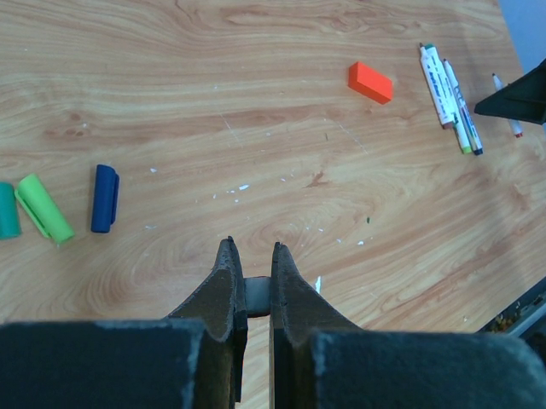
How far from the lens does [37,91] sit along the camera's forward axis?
224 mm

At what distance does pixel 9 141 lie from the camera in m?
0.211

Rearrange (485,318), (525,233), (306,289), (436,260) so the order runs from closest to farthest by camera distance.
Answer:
(306,289) < (436,260) < (485,318) < (525,233)

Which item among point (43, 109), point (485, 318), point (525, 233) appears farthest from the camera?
point (525, 233)

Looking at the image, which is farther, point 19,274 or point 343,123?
point 343,123

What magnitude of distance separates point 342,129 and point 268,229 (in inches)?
5.30

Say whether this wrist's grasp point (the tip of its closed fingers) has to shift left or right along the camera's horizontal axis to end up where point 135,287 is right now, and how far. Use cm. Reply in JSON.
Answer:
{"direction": "left", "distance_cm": 8.2}

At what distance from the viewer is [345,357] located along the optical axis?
3.3 centimetres

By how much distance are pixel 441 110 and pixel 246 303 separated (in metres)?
0.437

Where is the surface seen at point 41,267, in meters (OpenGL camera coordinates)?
(-0.133, -0.036, -0.206)

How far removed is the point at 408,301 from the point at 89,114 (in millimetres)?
317

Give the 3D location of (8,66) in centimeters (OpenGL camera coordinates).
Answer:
(-16.1, 8.4, -21.8)

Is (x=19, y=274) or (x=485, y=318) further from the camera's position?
(x=485, y=318)

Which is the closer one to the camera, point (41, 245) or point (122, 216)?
point (41, 245)

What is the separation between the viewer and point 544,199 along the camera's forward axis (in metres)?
0.560

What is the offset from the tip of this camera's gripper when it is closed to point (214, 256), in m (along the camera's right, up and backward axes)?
(-0.037, -0.019, -0.114)

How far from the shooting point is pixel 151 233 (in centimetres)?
24.3

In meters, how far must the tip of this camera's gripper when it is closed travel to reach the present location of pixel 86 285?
0.129

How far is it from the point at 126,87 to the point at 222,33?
0.331 feet

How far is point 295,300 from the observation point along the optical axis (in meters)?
0.089

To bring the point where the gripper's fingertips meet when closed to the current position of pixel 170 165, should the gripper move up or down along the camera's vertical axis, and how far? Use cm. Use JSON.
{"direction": "up", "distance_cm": 4.6}

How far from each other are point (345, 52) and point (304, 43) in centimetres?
5.5

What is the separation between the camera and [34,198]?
202 mm

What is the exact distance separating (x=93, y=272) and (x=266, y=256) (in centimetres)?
14.4

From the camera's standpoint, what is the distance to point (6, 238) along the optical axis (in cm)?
19.5

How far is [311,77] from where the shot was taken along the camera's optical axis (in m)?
0.353

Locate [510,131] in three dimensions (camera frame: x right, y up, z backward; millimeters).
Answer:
(351, 108, -549)
